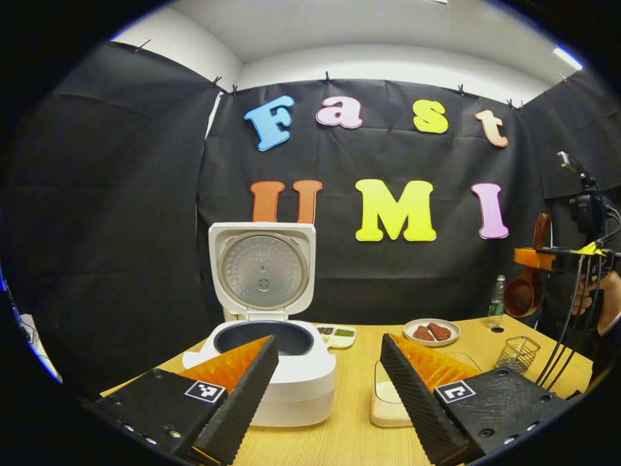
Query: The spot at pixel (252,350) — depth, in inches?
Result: 4.6 inches.
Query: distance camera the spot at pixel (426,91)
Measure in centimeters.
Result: I'd estimate 79.1 centimeters.
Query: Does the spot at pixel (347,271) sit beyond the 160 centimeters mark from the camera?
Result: No.
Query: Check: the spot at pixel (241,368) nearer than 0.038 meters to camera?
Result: No.
